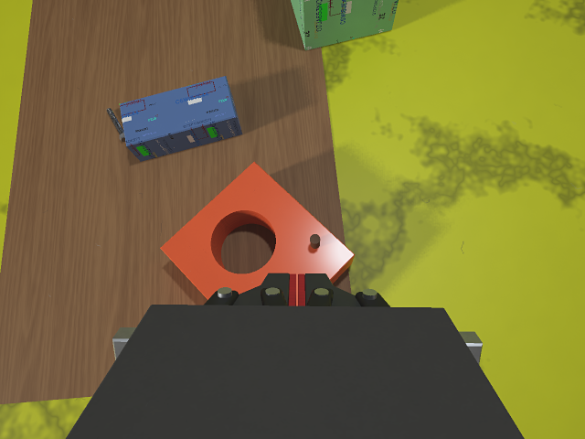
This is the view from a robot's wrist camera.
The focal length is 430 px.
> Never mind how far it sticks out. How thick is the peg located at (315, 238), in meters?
0.006 metres
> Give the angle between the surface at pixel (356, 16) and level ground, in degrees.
90°
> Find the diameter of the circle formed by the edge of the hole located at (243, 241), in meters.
0.041 metres
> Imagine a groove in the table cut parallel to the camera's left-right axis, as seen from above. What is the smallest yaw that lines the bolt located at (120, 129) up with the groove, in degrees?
58°
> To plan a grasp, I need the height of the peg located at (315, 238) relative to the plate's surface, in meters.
0.012 metres
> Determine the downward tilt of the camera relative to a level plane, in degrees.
73°
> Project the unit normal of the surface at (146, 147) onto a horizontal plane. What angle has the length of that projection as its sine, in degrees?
90°
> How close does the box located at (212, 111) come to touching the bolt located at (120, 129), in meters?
0.004 metres
